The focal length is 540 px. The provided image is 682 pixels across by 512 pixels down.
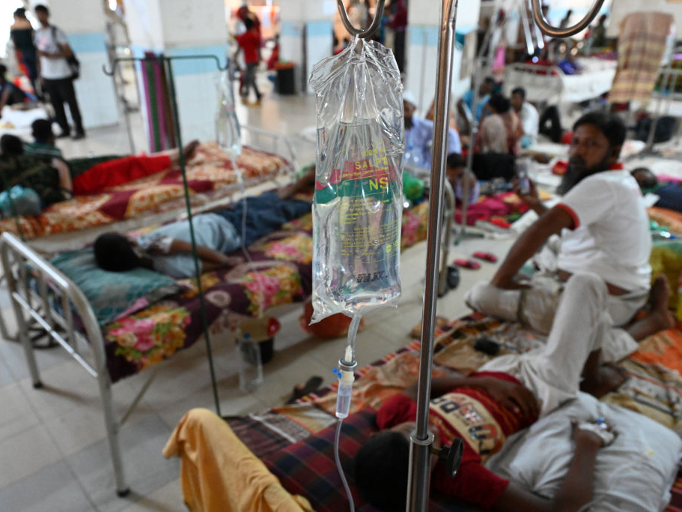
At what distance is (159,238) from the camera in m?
2.84

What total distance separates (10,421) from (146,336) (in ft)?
2.83

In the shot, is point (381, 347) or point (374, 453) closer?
point (374, 453)

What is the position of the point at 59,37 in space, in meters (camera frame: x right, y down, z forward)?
(-3.29, -2.55, 6.39)

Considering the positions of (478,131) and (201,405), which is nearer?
(201,405)

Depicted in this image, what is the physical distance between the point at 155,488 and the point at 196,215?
5.21ft

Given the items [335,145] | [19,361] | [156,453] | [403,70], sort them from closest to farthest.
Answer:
[335,145], [156,453], [19,361], [403,70]

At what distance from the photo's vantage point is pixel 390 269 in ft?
2.80

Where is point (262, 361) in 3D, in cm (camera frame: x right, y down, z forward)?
(-42, 56, 287)

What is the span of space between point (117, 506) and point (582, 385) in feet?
6.30

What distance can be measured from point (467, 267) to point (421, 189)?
708mm

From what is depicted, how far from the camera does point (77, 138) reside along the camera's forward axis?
6938mm

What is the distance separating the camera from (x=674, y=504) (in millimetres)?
1663

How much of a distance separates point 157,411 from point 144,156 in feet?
8.33

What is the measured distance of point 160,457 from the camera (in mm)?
2311

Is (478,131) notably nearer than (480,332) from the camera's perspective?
No

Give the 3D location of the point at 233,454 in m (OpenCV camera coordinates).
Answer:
(-0.31, 0.57, 1.56)

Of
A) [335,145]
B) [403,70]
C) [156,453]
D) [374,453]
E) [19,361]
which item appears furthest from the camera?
[403,70]

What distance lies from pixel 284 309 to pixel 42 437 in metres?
1.38

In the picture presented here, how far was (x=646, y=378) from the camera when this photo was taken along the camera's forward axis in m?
2.29

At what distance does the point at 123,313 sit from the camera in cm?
234

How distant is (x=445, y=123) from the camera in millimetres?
739

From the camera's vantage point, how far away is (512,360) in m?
2.24
